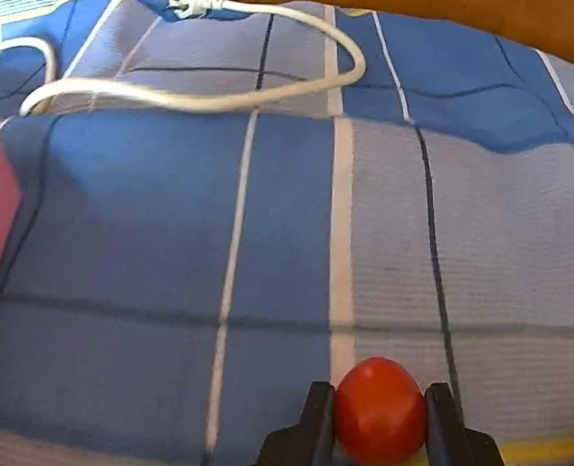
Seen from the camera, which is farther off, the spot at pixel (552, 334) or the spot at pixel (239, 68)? The spot at pixel (239, 68).
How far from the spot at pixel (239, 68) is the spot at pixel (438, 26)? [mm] 161 mm.
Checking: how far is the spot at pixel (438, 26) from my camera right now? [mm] 287 mm.
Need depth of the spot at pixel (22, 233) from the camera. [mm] 164 mm.
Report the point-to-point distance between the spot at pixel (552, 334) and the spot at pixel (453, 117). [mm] 133 mm.
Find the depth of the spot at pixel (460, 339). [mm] 138 mm.
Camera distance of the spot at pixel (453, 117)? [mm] 222 mm.
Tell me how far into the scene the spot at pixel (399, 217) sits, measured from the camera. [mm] 171 mm.
